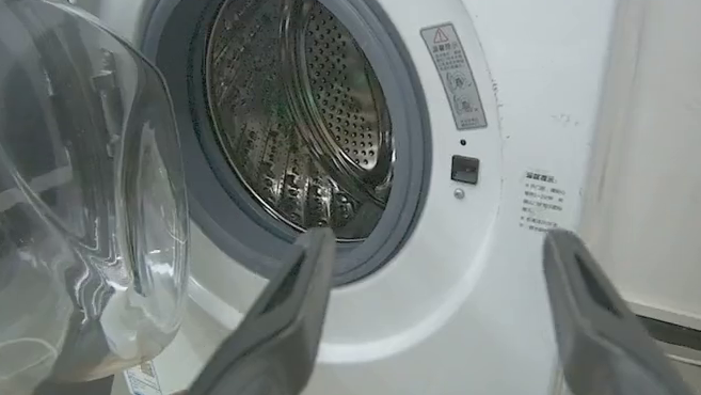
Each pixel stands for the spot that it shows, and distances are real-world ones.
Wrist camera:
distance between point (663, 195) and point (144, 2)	30.2 inches.
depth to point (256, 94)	28.5 inches.
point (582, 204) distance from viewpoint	14.1 inches.
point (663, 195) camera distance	31.4 inches.
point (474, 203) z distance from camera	16.7 inches.
